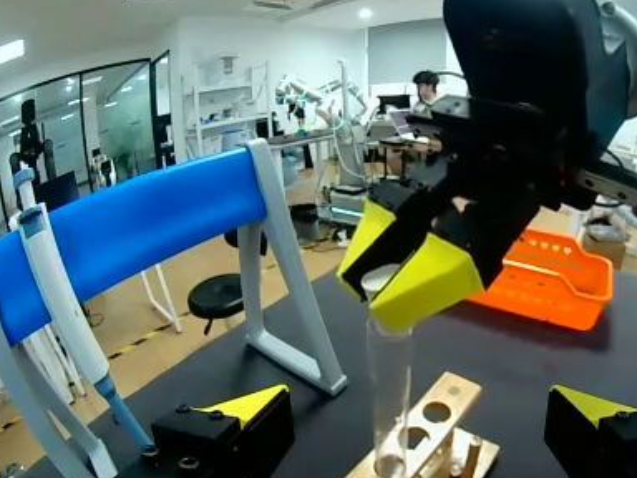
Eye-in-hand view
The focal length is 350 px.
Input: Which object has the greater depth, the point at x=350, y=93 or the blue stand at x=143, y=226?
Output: The point at x=350, y=93 is the farther one.
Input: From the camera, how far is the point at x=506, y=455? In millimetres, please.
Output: 251 mm or so.
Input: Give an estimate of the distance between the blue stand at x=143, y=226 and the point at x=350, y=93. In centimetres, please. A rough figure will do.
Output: 328 cm
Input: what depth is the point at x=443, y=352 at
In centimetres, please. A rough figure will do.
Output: 41 cm or so.
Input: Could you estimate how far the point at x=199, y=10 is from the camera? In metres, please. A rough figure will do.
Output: Looks like 3.79 m.
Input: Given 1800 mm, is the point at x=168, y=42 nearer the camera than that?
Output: nope
